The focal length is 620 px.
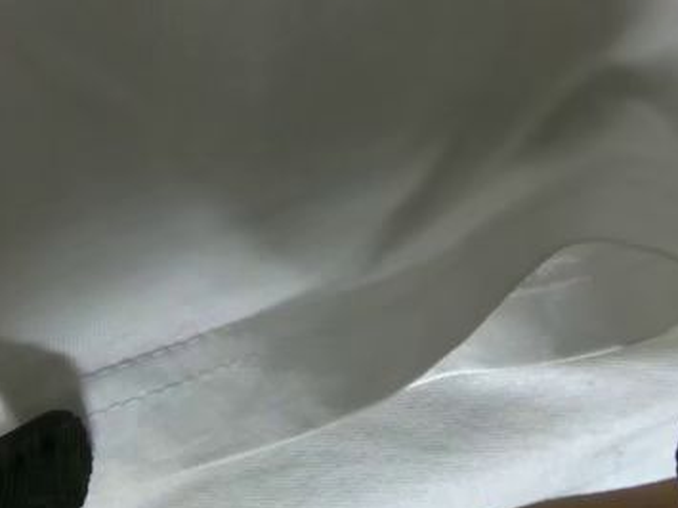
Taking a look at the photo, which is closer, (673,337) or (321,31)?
(321,31)

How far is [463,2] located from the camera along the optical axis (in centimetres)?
9.7

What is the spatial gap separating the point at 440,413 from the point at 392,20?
0.242 feet

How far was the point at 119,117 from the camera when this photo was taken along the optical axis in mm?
95

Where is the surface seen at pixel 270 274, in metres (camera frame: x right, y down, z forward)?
(-0.011, 0.003, 0.105)

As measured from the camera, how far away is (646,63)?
0.354 ft

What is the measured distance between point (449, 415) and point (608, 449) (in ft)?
0.12

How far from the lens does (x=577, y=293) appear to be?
0.370 feet

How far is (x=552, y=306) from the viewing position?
114mm

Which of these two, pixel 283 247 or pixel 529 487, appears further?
pixel 529 487

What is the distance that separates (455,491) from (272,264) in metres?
0.06

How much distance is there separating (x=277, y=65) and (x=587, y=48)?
55 mm

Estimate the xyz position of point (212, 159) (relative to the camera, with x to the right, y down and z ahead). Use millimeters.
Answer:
(-19, -15, 98)

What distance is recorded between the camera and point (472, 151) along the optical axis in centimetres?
10.6

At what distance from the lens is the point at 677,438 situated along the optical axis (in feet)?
0.43

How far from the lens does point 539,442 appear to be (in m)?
0.12

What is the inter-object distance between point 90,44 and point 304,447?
0.257ft

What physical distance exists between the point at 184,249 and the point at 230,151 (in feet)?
0.06

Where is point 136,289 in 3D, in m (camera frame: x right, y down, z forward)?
(-0.033, 0.006, 0.105)

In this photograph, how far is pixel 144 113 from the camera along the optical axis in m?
0.10

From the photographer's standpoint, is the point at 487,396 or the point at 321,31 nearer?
the point at 321,31
